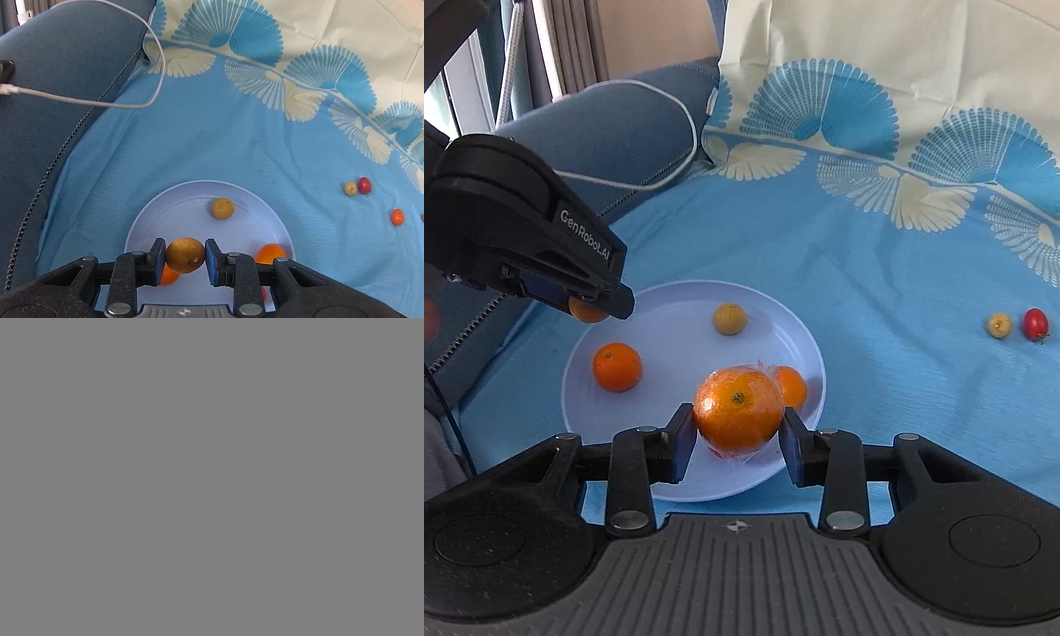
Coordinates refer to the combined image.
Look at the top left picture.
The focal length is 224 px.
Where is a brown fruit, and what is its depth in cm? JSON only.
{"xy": [185, 255], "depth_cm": 12.9}
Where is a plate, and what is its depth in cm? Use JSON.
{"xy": [264, 205], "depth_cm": 26.3}
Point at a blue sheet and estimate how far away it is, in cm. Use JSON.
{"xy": [223, 146], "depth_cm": 32.5}
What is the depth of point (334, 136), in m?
0.40
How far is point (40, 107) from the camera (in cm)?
17.8
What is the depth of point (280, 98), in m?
0.41
